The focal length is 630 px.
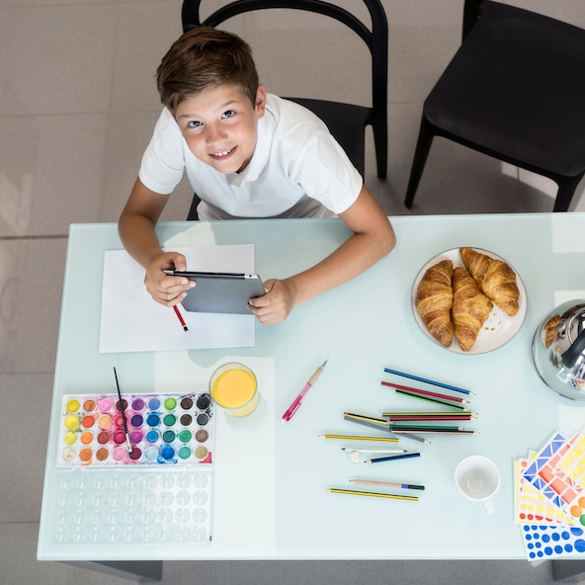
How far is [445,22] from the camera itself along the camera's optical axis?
232cm

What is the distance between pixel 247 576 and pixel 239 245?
1.01 meters

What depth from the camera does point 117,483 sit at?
42.6 inches

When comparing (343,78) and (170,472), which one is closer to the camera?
(170,472)

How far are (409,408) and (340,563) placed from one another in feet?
2.73

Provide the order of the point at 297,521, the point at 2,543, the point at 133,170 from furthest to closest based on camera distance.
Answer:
the point at 133,170, the point at 2,543, the point at 297,521

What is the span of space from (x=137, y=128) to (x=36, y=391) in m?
0.98

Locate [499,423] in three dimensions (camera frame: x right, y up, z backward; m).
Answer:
(0.35, -0.22, -1.07)

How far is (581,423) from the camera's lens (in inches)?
41.9

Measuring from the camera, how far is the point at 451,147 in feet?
7.06

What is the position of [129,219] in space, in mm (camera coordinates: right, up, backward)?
(-324, 145, -1252)

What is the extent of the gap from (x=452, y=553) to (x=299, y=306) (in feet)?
1.61

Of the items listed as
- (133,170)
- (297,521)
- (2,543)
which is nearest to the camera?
(297,521)

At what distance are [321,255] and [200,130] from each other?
32 cm

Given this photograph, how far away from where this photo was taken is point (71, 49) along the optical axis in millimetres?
2413

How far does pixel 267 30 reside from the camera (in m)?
2.37

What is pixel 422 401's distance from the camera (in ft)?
3.62

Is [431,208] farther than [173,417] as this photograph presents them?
Yes

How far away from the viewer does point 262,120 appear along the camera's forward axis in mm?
1163

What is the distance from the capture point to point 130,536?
1.05 meters

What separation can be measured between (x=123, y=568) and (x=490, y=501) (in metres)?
0.92

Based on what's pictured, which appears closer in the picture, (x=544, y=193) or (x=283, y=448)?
(x=283, y=448)

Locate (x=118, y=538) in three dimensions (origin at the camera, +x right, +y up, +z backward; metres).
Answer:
(-0.29, -0.41, -1.05)
